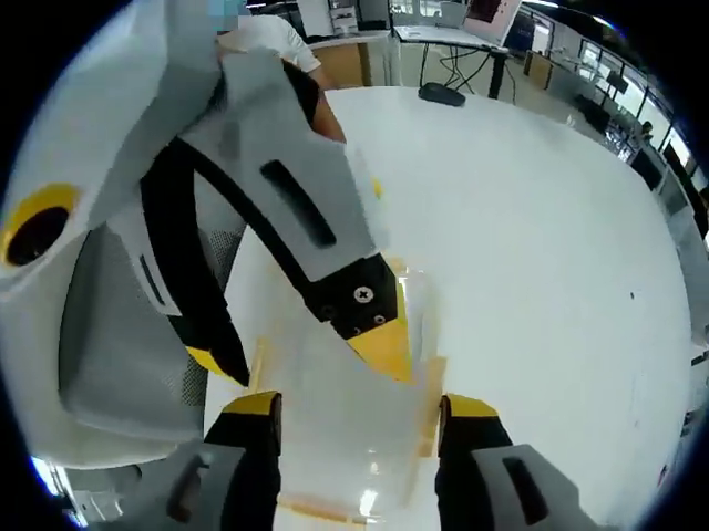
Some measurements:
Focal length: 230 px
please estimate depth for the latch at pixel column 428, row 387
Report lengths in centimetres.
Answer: It's roughly 18.2 cm from the lens.
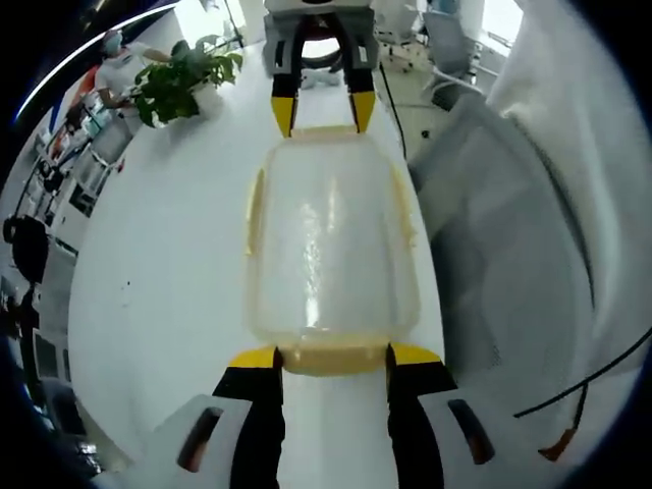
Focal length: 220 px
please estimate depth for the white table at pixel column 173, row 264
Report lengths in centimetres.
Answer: It's roughly 31.7 cm from the lens.
